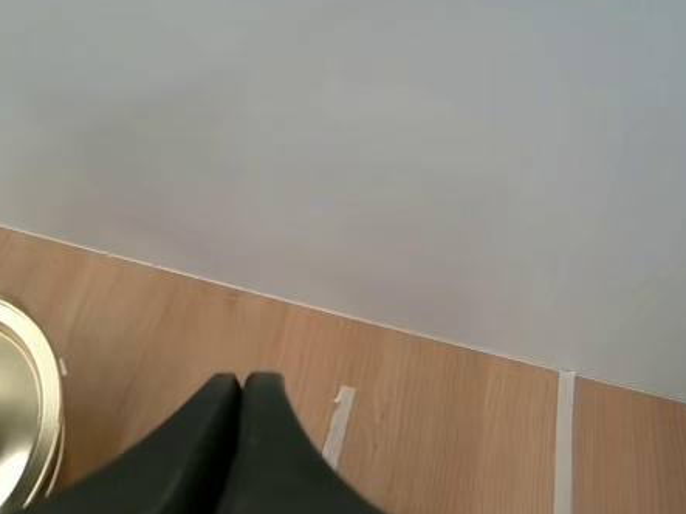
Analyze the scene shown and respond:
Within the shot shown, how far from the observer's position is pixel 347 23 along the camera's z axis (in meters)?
0.270

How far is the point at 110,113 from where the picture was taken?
1.185ft

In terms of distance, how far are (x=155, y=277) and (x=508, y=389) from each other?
0.992 ft

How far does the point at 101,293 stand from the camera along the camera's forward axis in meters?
0.498

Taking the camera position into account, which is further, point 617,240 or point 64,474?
point 64,474

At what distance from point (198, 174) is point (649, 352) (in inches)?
13.17

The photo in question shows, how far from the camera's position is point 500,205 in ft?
1.130

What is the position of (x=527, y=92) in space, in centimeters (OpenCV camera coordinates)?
(8.5, -7.6, 27.8)

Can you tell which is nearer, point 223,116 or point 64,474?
point 223,116

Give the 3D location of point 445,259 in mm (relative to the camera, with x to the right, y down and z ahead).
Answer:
(67, 1, 400)

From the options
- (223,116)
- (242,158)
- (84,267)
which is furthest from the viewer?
(84,267)

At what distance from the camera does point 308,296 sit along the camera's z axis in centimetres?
48.9

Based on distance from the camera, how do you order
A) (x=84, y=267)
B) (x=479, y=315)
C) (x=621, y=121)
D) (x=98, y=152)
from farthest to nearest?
(x=84, y=267) > (x=479, y=315) > (x=98, y=152) > (x=621, y=121)

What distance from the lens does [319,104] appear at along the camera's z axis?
31.4 centimetres

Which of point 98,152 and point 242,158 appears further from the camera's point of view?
point 98,152

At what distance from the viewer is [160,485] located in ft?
0.226

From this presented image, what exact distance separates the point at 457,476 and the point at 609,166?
24.6cm

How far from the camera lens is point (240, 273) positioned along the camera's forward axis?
48.6 centimetres

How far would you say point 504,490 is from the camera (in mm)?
431

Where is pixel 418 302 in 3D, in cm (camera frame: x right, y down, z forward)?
(5.6, 3.4, 45.3)

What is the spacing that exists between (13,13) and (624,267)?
0.376m

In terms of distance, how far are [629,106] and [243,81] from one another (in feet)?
0.614

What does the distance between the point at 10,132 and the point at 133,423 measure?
22.7 cm
